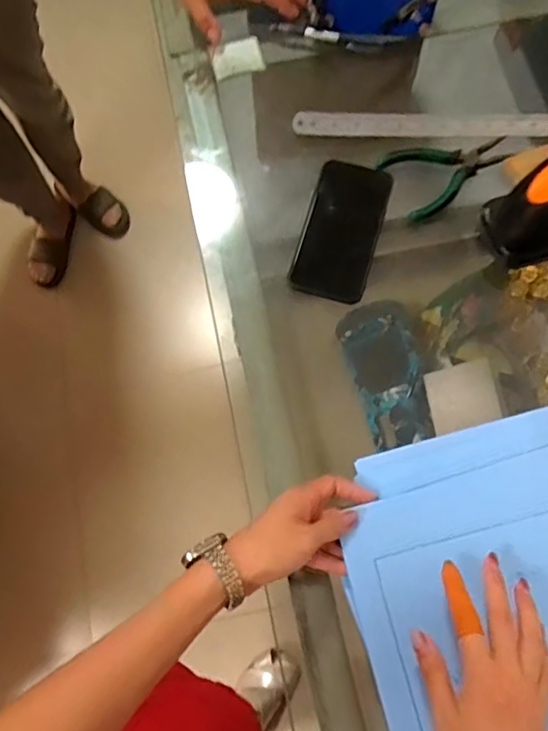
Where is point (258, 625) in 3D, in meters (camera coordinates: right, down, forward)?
(-0.034, 0.577, 1.260)

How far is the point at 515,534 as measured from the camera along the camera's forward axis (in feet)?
1.655

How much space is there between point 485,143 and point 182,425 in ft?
3.878

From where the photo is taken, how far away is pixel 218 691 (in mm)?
850

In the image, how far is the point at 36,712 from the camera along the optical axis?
1.162 ft

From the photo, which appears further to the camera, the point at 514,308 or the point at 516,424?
the point at 514,308

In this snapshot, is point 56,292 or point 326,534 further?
point 56,292

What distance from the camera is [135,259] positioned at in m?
1.606

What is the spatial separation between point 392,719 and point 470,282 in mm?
1035

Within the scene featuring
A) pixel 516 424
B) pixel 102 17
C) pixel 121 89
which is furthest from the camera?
pixel 121 89

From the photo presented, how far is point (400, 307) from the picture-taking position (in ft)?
4.742

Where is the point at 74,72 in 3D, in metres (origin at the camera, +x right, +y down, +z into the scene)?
(-0.454, -0.669, 1.295)

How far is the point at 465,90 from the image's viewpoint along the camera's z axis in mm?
1687

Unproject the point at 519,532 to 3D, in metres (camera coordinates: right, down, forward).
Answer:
(0.218, 0.149, 0.506)

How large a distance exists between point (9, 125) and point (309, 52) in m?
0.836

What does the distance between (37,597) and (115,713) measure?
1.319m

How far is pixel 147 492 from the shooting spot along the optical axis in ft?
5.307

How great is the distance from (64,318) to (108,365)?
175 mm

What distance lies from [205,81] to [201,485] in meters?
1.156

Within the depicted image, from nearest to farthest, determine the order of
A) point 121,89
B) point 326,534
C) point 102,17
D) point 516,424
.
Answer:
point 326,534, point 516,424, point 102,17, point 121,89

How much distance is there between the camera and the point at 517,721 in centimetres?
39.0

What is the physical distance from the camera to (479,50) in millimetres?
1632

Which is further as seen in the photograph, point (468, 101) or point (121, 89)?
point (468, 101)
